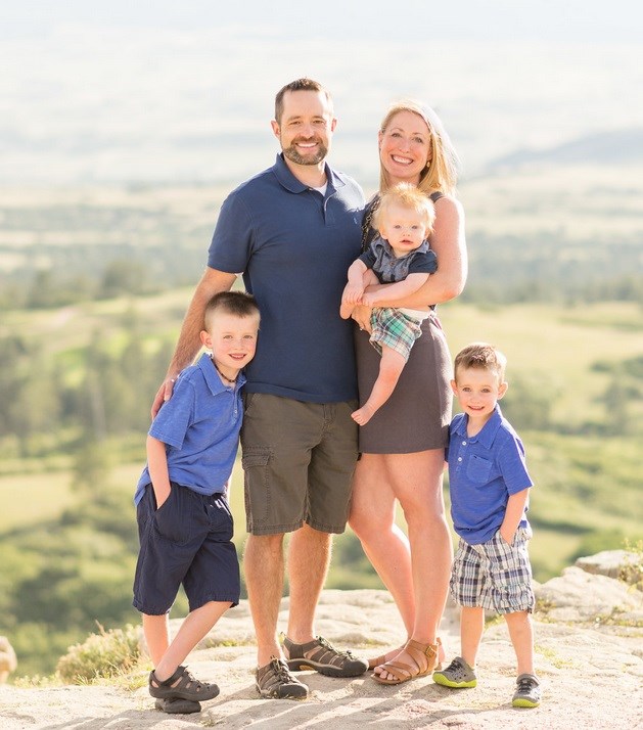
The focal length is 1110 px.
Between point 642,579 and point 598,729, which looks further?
point 642,579

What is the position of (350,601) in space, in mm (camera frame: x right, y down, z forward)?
(207, 1712, 8016)

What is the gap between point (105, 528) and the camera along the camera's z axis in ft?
250

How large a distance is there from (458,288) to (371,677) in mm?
1859

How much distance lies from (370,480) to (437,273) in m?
1.04

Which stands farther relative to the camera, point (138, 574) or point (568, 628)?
point (568, 628)

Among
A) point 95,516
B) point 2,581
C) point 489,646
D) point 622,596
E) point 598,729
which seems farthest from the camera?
point 95,516

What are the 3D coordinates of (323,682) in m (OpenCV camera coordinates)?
(0.01, 1.49, 5.19)

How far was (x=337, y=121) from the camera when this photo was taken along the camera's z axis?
534 cm

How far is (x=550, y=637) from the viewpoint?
6367 mm

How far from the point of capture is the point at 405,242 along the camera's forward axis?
479cm

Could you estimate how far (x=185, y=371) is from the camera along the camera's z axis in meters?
4.82

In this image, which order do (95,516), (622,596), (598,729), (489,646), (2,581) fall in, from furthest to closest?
(95,516) > (2,581) > (622,596) > (489,646) > (598,729)

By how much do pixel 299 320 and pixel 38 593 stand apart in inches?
2461

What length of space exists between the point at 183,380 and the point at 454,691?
73.5 inches

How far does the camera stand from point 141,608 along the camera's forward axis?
4.86 m

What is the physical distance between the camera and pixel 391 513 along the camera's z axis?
526cm

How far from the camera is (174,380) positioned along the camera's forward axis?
489 centimetres

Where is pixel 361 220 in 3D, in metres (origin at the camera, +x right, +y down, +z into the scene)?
(0.18, -0.66, 5.07)

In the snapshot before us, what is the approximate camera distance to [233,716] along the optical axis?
15.5ft

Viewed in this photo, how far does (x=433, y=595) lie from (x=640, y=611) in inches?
97.1

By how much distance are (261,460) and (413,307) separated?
37.5 inches

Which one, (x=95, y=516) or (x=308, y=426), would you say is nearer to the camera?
(x=308, y=426)
